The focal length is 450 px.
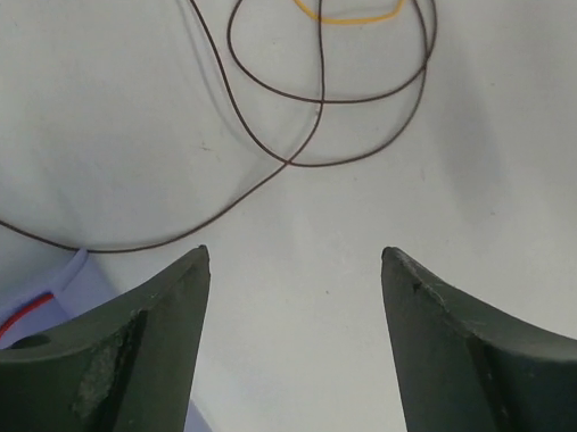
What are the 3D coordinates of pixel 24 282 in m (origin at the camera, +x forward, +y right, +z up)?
(0.236, -0.139, -0.035)

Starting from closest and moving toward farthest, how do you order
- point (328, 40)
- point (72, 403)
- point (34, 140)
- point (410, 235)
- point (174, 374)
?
point (72, 403) → point (174, 374) → point (34, 140) → point (328, 40) → point (410, 235)

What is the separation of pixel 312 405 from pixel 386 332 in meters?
0.068

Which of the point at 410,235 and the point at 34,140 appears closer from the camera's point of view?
the point at 34,140

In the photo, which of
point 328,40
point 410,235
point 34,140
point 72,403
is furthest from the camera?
point 410,235

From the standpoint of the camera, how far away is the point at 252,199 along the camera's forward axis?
26.3 cm

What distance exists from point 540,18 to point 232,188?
0.791ft

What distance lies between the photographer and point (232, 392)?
277mm

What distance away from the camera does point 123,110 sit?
238 mm

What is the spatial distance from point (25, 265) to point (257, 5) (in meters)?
0.190

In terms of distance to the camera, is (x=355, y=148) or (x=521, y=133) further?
(x=521, y=133)

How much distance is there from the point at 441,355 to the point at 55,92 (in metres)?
0.225

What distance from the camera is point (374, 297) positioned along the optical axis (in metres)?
0.293

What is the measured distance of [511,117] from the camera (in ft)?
0.990

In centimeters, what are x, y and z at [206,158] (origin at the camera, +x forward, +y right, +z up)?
(25.3, -4.6, 3.3)

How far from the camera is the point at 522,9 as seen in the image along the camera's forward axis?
11.52 inches

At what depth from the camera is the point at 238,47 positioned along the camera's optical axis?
0.817 ft

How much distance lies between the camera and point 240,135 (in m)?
0.256

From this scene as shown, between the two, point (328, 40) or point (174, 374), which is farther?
point (328, 40)

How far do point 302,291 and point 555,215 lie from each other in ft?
0.659

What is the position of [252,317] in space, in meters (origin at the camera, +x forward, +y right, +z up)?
(0.273, -0.022, -0.062)

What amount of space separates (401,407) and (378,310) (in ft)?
0.248

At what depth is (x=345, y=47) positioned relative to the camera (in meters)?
0.265
